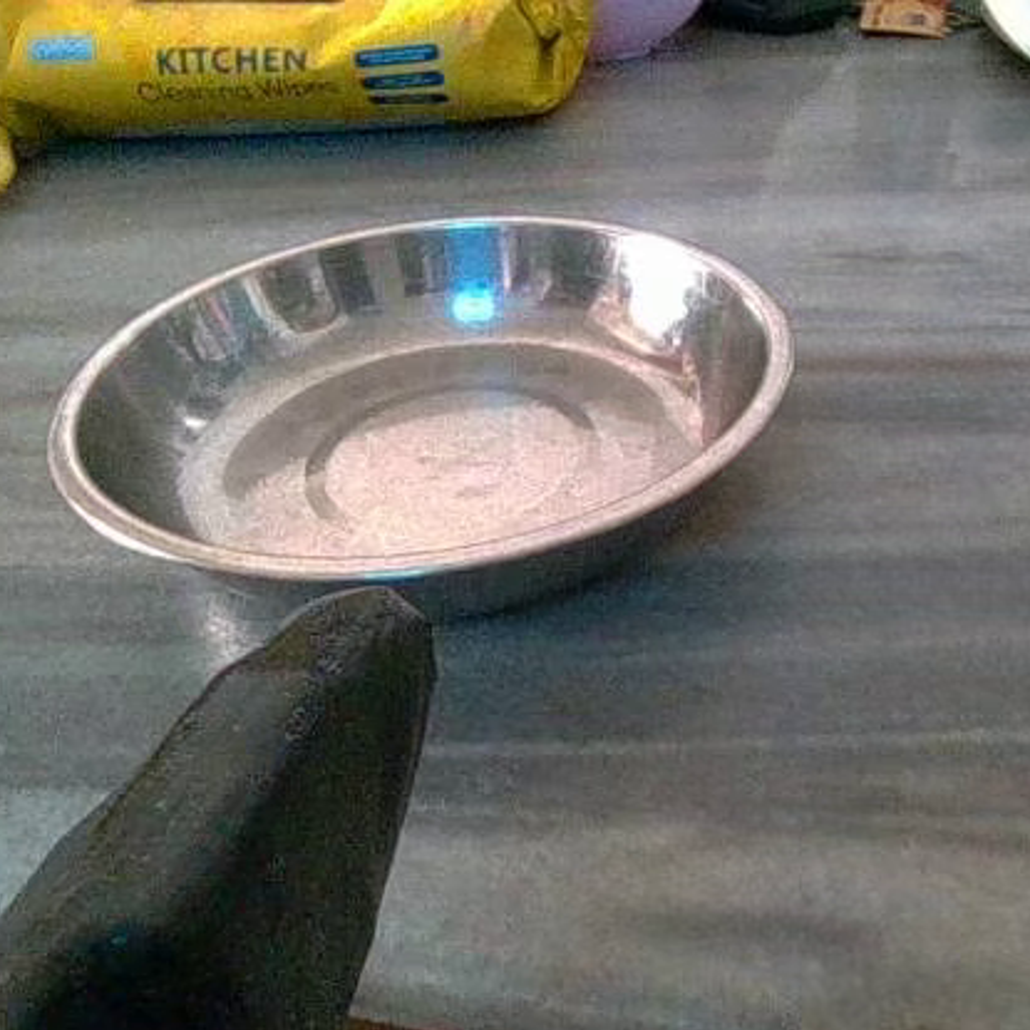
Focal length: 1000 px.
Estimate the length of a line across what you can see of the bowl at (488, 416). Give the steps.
Physical size: about 14.6 cm
Endpoints: (55, 416), (768, 416)
Apparent size = 768 - 55 = 713 px
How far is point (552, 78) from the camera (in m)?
0.420
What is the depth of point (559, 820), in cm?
17.3
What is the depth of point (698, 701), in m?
0.191
